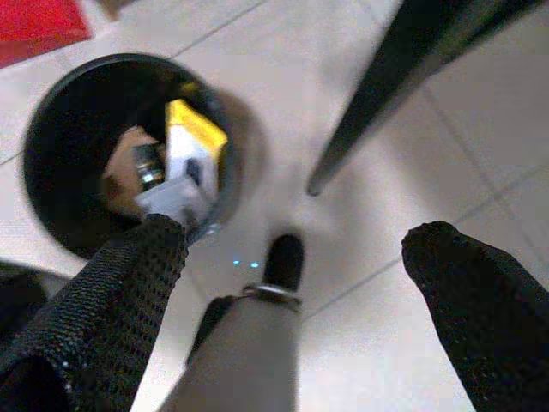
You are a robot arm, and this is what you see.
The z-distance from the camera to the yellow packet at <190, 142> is 20.4 inches.
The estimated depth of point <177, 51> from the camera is 24.5 inches.
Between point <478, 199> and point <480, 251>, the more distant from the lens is point <478, 199>.
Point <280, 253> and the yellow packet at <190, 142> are 9.6 inches apart.
